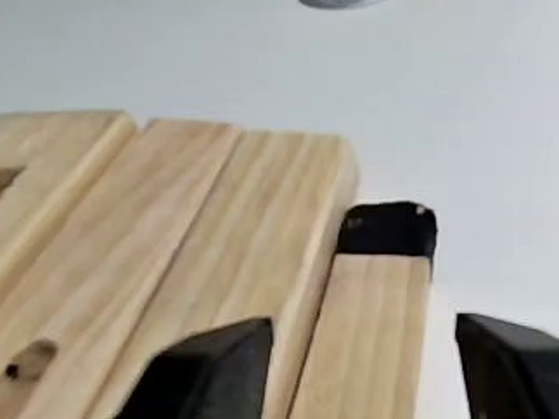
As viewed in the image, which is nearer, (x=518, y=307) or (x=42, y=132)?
(x=518, y=307)

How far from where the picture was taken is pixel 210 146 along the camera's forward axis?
0.563 feet

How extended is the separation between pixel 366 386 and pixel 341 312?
2.2 cm

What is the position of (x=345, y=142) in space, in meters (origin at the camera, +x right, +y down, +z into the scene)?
(0.020, -0.020, 0.164)

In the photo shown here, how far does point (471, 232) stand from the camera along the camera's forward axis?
0.509ft

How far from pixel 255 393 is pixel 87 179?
103 millimetres

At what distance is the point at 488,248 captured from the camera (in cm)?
14.9

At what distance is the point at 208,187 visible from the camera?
0.16 meters

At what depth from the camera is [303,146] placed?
16.5 centimetres

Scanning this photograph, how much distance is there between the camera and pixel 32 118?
19.8 cm

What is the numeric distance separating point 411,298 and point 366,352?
0.02m

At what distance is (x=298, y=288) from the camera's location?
0.395 ft

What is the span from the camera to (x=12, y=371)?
0.12 m

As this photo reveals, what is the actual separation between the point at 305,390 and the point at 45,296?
0.224ft

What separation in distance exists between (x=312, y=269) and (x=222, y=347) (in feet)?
0.17

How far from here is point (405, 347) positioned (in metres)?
0.11

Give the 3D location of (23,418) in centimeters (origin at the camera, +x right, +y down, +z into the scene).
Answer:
(-5.1, 4.2, 10.6)

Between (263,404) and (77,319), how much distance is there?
0.05 metres

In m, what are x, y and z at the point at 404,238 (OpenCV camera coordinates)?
(0.034, 0.007, 0.141)
